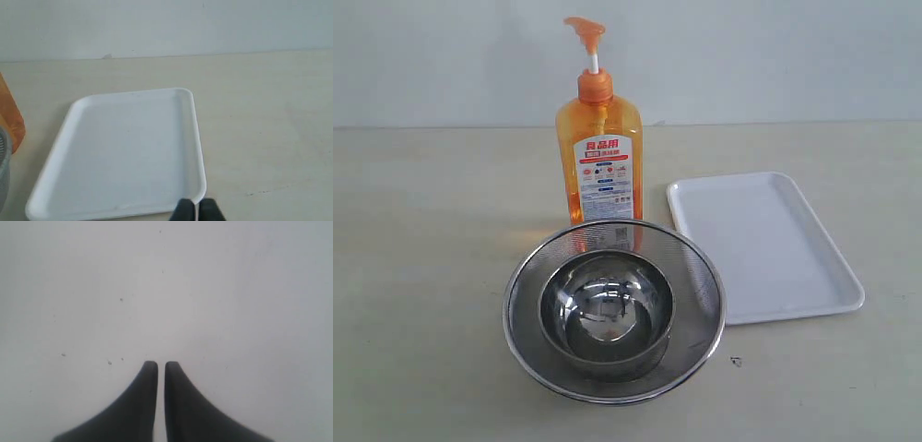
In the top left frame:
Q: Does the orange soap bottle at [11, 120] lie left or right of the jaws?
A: Left
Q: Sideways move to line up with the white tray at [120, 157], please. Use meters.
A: 0.100 meters left
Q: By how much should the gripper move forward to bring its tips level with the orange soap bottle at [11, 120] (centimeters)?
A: 30.3 centimeters
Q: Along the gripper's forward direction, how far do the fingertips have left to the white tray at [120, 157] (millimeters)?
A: 268 millimeters
